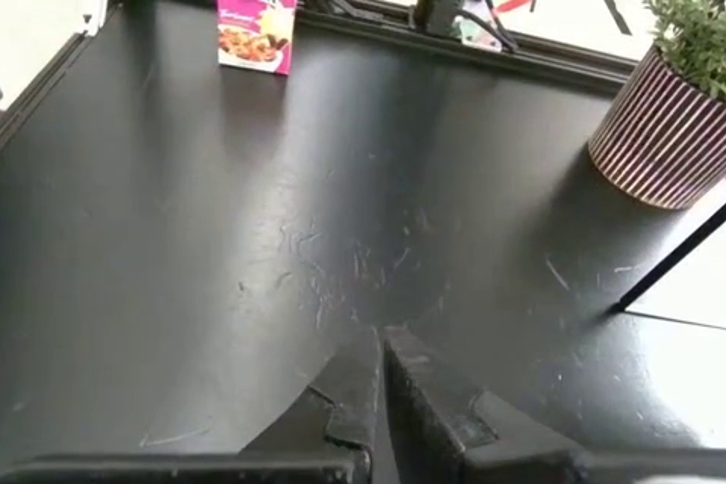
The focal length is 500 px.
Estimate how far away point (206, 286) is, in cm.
34.8
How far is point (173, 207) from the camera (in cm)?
38.6
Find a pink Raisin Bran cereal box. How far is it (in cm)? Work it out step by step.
Position in the image: (266, 55)
Edges: (218, 37), (291, 37)
Size in the image = 291 - 218 = 73 px
Physical size ≈ 7.2 cm
Depth = focal length · physical size / size in the image = 500 · 7.2 / 73 = 49.3 cm
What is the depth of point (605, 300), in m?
0.407
